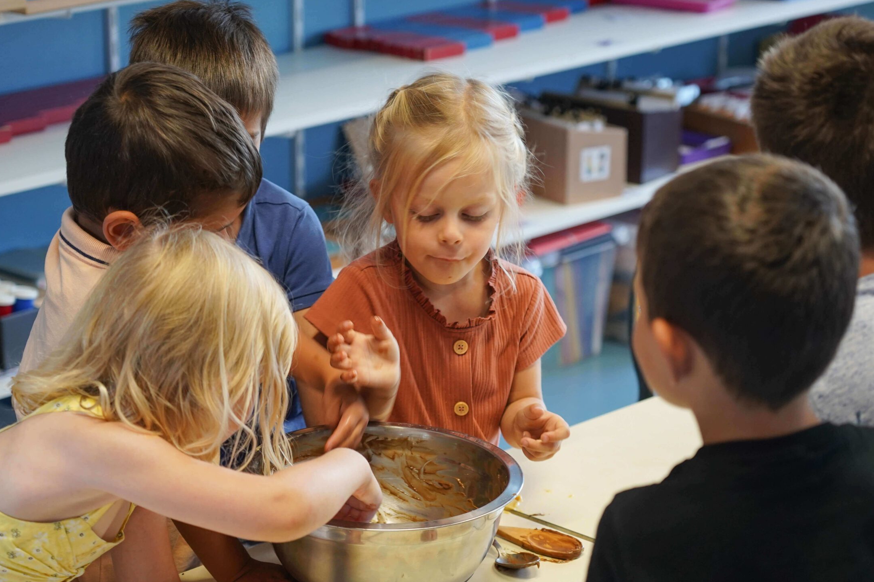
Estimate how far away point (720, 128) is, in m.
3.63
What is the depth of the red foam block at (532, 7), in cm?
339.6
